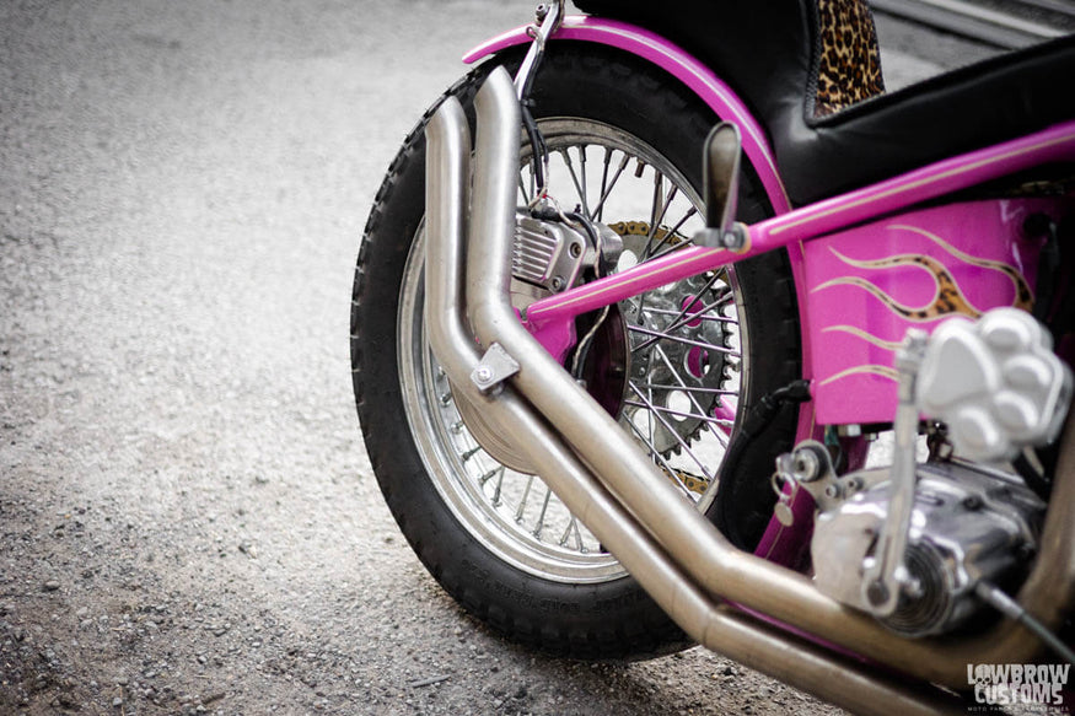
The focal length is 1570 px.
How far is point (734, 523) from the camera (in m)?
1.539
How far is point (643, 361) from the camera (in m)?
1.773
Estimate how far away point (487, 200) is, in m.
1.573
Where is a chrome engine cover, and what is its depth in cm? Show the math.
Location: (939, 540)
Endpoints: (813, 555), (1039, 526)
Span in the image = √((1039 − 813)² + (555 − 526)²) = 228 px
Real span ≈ 18.4 cm
Distance from the camera = focal length × real span / span in the image = 1570 × 18.4 / 228 = 126.7 cm
